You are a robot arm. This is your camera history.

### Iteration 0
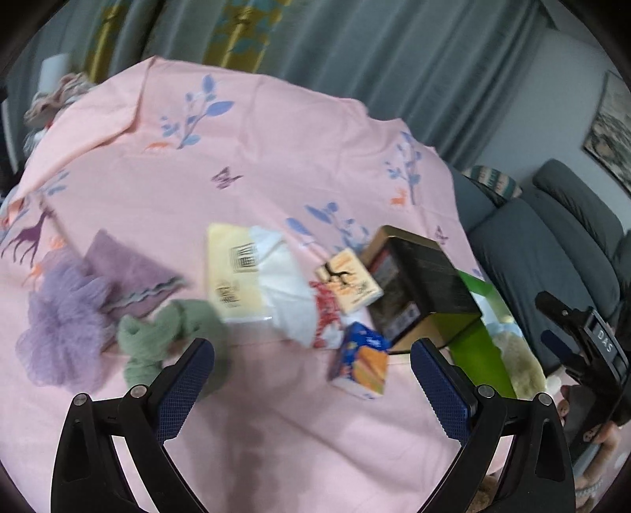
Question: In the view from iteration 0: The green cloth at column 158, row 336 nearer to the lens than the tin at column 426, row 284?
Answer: yes

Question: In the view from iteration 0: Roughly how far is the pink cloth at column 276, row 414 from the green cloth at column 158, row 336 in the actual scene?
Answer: The 3D distance between the pink cloth at column 276, row 414 and the green cloth at column 158, row 336 comes to 11.8 centimetres.


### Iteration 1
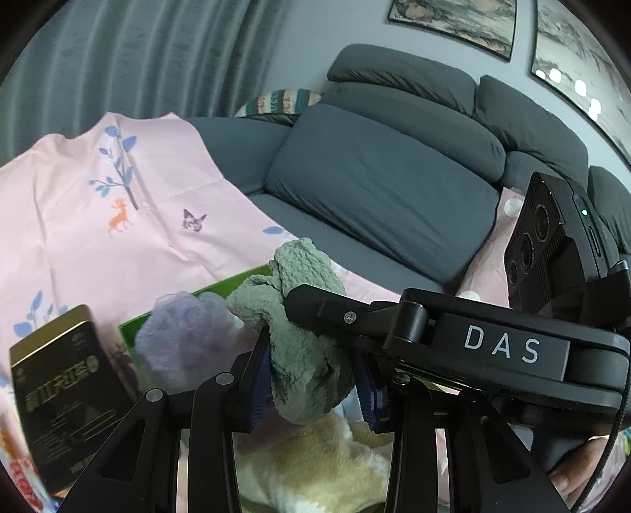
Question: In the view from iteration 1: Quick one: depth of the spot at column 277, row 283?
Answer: The distance from the camera to the spot at column 277, row 283 is 13.1 centimetres.

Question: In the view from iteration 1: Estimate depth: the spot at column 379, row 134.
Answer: Looking through the camera, the spot at column 379, row 134 is about 62.5 centimetres away.

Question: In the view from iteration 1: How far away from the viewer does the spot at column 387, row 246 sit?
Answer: The picture puts the spot at column 387, row 246 at a depth of 59.9 centimetres.

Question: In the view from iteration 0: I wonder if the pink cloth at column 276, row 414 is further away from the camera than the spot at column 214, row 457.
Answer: yes

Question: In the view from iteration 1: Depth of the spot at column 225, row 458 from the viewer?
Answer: The distance between the lens and the spot at column 225, row 458 is 4.6 centimetres.

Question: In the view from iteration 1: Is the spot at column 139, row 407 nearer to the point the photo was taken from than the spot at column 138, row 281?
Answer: yes

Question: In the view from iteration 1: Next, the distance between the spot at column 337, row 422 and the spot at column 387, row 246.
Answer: Taking depth into account, the spot at column 337, row 422 and the spot at column 387, row 246 are 51.3 centimetres apart.

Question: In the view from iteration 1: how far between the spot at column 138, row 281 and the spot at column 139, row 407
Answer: The distance of the spot at column 138, row 281 from the spot at column 139, row 407 is about 32.9 centimetres.

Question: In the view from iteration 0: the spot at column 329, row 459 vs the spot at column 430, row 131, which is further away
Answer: From the camera's viewpoint, the farther of the spot at column 329, row 459 and the spot at column 430, row 131 is the spot at column 430, row 131.

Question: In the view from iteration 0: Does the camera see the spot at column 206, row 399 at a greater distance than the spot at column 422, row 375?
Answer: yes

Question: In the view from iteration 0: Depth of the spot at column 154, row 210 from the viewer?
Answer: From the look of it, the spot at column 154, row 210 is 28.5 centimetres from the camera.

